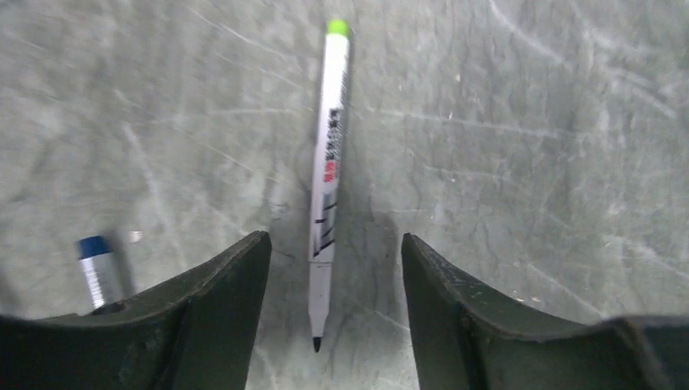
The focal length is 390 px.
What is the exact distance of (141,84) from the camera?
0.162 meters

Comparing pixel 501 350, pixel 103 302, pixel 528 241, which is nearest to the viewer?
pixel 501 350

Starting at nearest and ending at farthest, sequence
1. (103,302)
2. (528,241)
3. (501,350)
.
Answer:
(501,350), (103,302), (528,241)

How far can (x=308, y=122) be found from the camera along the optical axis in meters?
0.166

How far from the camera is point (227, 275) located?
3.91 inches

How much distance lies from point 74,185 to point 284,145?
0.086 meters

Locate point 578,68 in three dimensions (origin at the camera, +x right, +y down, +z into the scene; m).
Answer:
(0.110, -0.059, 0.177)

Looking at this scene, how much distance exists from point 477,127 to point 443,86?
2.4cm

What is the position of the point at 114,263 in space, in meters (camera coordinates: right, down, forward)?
(-0.091, 0.027, 0.154)

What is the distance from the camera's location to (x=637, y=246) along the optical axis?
0.171 metres

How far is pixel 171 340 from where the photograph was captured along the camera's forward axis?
69mm

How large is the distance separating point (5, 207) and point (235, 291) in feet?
0.381

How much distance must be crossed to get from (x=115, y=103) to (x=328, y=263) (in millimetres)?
111

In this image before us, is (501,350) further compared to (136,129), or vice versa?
(136,129)

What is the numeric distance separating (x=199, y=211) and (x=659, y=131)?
21.1cm

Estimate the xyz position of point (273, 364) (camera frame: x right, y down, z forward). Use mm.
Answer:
(-29, 68, 155)

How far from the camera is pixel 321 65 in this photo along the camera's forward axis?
0.168 metres

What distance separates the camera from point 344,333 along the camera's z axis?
15.8 cm

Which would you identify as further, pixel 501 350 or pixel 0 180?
pixel 0 180

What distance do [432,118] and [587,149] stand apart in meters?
0.074

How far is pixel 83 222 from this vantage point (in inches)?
6.10

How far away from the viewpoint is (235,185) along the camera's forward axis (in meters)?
0.161
